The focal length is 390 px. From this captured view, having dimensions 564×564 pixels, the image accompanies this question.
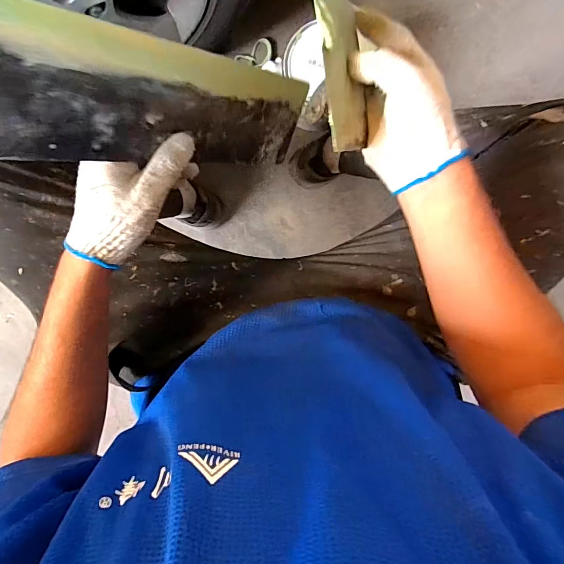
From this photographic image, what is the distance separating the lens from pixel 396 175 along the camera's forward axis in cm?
35.2

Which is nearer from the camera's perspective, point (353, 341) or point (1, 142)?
point (1, 142)

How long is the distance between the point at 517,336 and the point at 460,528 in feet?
0.66

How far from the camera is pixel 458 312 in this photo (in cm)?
37.3

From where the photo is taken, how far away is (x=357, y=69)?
1.068ft

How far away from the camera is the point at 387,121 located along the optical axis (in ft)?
1.09

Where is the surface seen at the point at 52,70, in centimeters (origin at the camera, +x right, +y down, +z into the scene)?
(-13.7, -12.7, 20.4)

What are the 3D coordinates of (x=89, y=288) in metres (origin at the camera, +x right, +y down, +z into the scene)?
(-0.159, 0.004, 0.298)

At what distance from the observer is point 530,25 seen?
83.2cm

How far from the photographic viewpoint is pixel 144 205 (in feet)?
0.94

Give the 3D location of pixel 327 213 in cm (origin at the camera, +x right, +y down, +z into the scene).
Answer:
(8.9, -15.3, 85.5)

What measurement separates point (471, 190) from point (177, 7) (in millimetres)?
541

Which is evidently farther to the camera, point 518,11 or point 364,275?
point 518,11

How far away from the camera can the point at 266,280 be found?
0.46 m

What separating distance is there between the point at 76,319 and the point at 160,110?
0.18 metres

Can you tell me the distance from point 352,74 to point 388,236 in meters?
0.20

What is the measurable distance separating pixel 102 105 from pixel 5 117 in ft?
0.21

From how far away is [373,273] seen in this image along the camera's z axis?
0.46 metres

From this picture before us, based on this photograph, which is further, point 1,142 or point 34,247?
point 34,247

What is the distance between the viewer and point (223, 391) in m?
0.31

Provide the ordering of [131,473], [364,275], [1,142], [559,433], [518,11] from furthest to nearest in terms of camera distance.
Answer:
[518,11], [364,275], [559,433], [131,473], [1,142]

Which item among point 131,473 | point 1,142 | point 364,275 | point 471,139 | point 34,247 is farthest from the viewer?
point 471,139

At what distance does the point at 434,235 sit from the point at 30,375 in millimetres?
368
